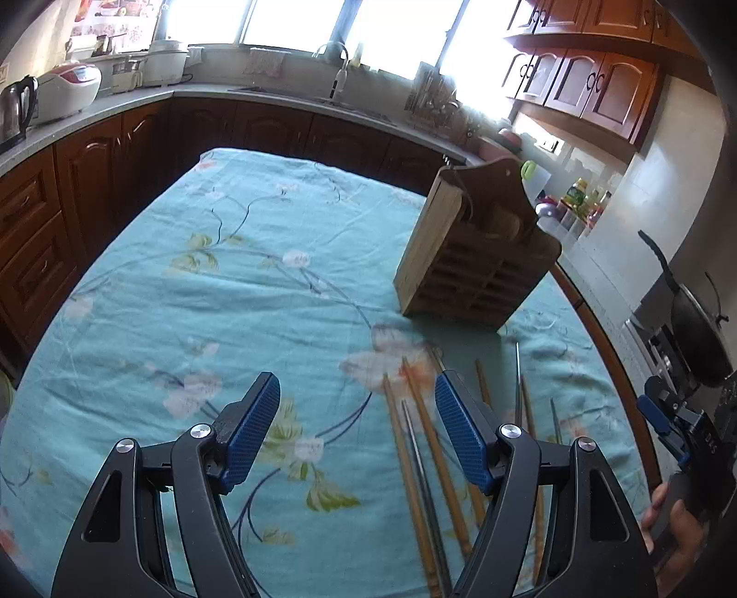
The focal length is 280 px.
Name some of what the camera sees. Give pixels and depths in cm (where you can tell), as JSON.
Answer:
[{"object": "blue flowered tablecloth", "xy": [230, 299], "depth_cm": 23.4}, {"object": "wooden utensil holder", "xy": [474, 257], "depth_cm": 24.5}, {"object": "kettle", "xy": [16, 107]}, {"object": "grey counter", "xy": [92, 106]}, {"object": "black pan", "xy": [691, 322]}]

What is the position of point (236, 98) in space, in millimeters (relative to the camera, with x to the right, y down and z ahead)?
(-514, -881, 915)

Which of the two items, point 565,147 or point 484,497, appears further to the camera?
point 565,147

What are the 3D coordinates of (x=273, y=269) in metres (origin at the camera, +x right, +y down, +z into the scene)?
(-0.082, -0.032, 0.278)

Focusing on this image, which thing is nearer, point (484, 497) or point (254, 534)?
point (254, 534)

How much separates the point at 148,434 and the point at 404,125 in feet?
5.219

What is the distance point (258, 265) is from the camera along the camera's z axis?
0.275 m

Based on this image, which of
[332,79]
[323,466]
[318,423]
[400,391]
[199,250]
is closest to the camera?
[323,466]

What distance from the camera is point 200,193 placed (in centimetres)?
34.0

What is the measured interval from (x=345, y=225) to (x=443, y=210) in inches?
7.15

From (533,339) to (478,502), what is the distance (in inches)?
10.01

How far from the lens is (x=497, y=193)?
257 mm

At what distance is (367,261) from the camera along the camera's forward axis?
1.119 ft

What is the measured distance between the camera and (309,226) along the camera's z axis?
0.358m

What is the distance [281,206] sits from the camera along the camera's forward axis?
376mm

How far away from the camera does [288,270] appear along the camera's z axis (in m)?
0.284

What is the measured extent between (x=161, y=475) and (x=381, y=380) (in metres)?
0.187

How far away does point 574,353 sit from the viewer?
1.160ft
